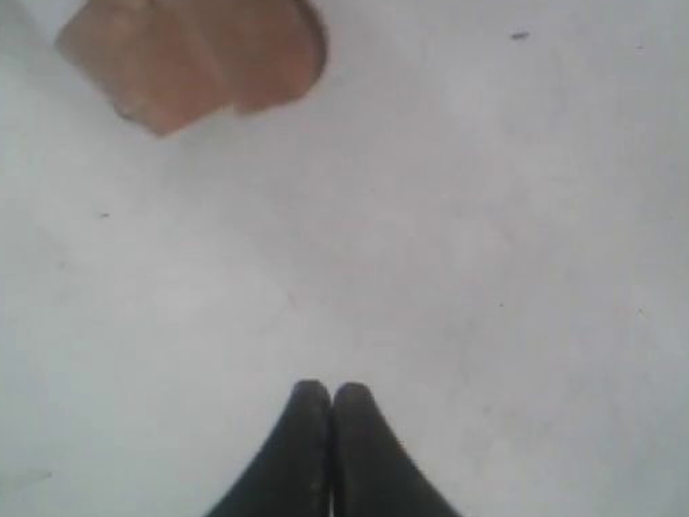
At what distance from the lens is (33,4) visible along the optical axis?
14.8cm

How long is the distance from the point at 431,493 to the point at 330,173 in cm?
19.9

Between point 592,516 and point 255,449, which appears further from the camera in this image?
point 592,516

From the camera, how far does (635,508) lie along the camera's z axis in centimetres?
35.5

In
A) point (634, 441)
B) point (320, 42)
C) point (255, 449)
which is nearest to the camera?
point (320, 42)

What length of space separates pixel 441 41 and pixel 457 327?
4.87 inches

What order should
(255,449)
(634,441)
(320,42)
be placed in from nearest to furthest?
(320,42) → (255,449) → (634,441)

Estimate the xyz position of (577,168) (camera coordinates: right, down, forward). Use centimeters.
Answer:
(10.2, -3.9, 29.7)

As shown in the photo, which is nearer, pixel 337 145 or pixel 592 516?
pixel 337 145

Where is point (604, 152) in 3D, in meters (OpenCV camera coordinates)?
(0.114, -0.047, 0.299)

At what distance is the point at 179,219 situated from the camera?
261mm

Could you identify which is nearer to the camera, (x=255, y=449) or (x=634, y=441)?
(x=255, y=449)

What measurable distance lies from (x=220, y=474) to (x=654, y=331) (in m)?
0.22

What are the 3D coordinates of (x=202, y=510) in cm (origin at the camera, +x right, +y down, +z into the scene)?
(-6.2, 11.1, 29.5)

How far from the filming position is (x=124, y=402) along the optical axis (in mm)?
275

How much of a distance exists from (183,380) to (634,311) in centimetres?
21.1

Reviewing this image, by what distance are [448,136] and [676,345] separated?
161 millimetres

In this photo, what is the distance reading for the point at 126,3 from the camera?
12.7 cm

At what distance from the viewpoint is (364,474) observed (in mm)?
86

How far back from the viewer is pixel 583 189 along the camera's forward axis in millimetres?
301

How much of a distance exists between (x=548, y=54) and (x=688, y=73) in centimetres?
6.8

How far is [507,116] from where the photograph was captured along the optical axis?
28.3cm

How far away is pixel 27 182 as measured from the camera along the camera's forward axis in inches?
9.63
